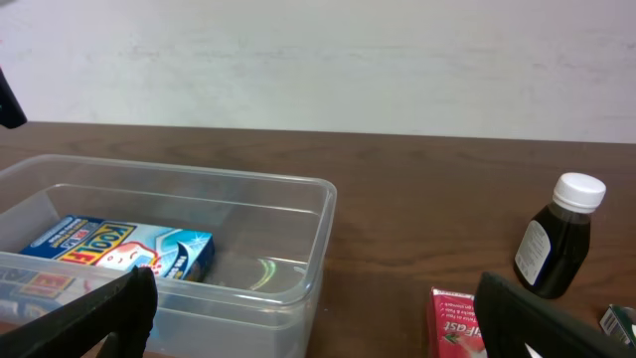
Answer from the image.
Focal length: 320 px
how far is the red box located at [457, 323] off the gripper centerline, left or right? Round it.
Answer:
right 10 cm
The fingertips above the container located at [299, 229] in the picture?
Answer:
no
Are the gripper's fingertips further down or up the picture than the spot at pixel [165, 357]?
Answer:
up
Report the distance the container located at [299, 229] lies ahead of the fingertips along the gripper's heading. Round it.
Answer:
19 cm
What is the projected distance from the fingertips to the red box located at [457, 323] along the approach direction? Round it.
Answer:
10 cm
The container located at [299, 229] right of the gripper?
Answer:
no
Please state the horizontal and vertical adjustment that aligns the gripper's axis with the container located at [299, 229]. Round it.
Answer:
left 2 cm / down 10 cm
